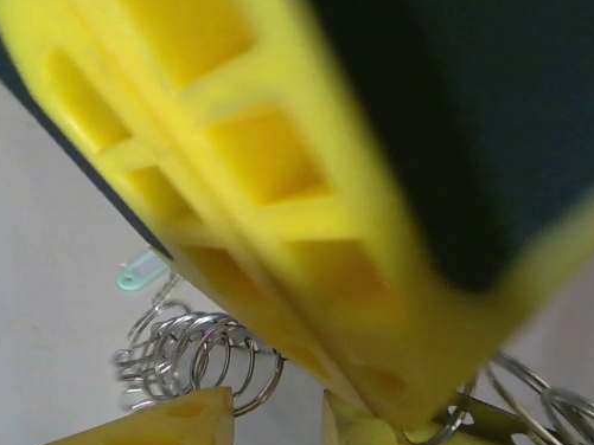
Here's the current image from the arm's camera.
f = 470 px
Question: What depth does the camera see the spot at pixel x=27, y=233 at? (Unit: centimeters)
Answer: Approximately 32.5cm.

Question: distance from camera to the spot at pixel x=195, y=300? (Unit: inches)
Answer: Its depth is about 11.6in.

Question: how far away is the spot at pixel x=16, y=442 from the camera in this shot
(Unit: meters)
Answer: About 0.218m from the camera.

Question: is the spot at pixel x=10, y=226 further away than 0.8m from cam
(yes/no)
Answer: No.

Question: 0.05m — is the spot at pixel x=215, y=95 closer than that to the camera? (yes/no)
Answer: Yes.

